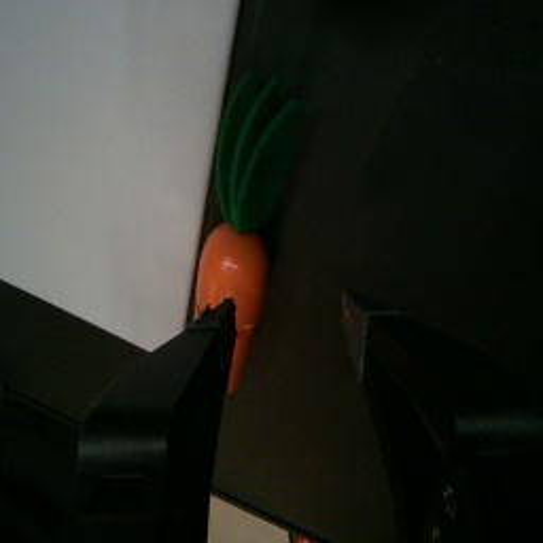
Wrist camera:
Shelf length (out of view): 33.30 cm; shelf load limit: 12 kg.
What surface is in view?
It is a dark, nearly black flat surface in dim light.
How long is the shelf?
33.30 cm
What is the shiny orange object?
It is a carrot that looks like a toy.
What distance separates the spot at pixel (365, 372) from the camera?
12.3 centimetres
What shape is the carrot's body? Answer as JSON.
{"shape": "tapered cone with a rounded top"}
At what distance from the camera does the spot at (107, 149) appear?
18.3 centimetres
